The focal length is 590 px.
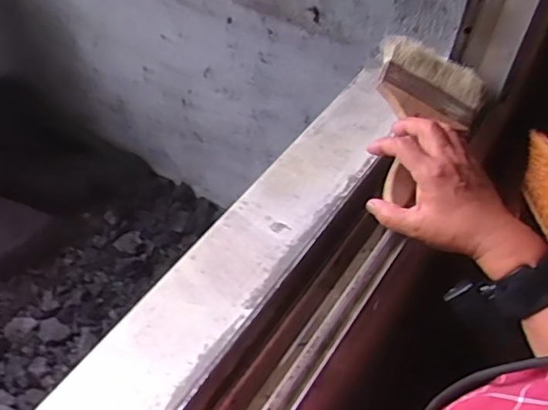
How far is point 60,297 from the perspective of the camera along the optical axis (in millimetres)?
1437

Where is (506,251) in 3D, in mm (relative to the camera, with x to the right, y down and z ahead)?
(191, 38, 481)

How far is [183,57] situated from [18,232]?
2.033 feet

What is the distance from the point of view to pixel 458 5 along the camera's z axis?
0.65 m

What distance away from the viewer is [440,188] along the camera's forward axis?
50.6 cm

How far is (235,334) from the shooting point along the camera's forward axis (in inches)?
18.85

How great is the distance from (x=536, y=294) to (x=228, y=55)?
2.988 feet

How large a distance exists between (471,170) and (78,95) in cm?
139.4

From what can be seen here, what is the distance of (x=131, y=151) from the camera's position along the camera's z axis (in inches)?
68.38

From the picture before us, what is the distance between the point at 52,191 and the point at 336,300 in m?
1.27

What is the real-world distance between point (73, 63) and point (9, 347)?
0.77 metres

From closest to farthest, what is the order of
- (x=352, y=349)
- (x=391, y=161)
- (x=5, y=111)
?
(x=352, y=349) → (x=391, y=161) → (x=5, y=111)

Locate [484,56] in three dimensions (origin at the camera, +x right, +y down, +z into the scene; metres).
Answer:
(0.228, -0.161, 0.634)

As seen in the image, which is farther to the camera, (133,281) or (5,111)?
(5,111)

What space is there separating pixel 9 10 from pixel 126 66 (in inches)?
15.04

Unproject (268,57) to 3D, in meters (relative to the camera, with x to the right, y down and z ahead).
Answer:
(-0.010, -0.296, 1.172)

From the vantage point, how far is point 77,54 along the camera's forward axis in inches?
62.00

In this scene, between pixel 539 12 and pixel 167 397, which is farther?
pixel 539 12

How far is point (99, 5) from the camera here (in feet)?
4.64

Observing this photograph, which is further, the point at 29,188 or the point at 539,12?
the point at 29,188

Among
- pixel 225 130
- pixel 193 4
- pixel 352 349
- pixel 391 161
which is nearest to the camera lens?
pixel 352 349

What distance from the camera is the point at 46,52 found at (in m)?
1.62

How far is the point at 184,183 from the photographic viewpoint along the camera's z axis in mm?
1666
